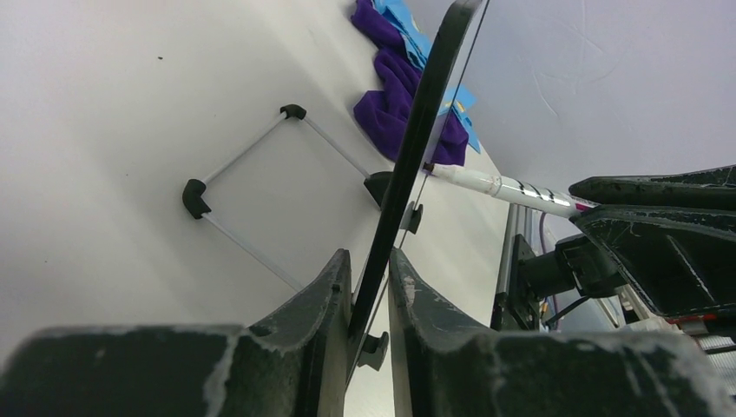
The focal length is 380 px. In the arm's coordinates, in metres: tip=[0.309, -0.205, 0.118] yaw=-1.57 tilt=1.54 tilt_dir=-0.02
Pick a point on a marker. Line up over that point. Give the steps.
Marker: at (504, 188)
Where the gripper would land: (233, 330)
Error right in the image ≈ 0.033 m
Error up in the image ≈ 0.026 m
Image right, in the arm's axes = (cos(yaw), sin(yaw)) = (cos(-1.57), sin(-1.57)) = (0.001, -1.000)
Image up, in the arm's axes = (-sin(yaw), cos(yaw)) = (1.000, 0.001)
Move = error right · image right + error up · image up = 0.033 · (0.001, -1.000) + 0.026 · (1.000, 0.001) = (0.026, -0.033) m
Target = tip + move = (0.309, -0.205) + (0.026, -0.033) = (0.335, -0.238) m
Length of the move = √(0.026² + (-0.033)²) = 0.042 m
Lined up already (within 0.02 m)? 0.042 ≥ 0.02, so no
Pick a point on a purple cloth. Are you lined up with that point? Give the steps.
Purple cloth: at (382, 109)
Where the gripper would land: (233, 330)
Error right in the image ≈ 0.117 m
Error up in the image ≈ 0.296 m
Image right, in the arm's axes = (cos(yaw), sin(yaw)) = (cos(-1.57), sin(-1.57)) = (0.001, -1.000)
Image up, in the arm's axes = (-sin(yaw), cos(yaw)) = (1.000, 0.001)
Move = error right · image right + error up · image up = 0.117 · (0.001, -1.000) + 0.296 · (1.000, 0.001) = (0.296, -0.117) m
Target = tip + move = (0.309, -0.205) + (0.296, -0.117) = (0.605, -0.322) m
Length of the move = √(0.296² + (-0.117)²) = 0.318 m
Lined up (within 0.02 m)? 0.318 ≥ 0.02, so no
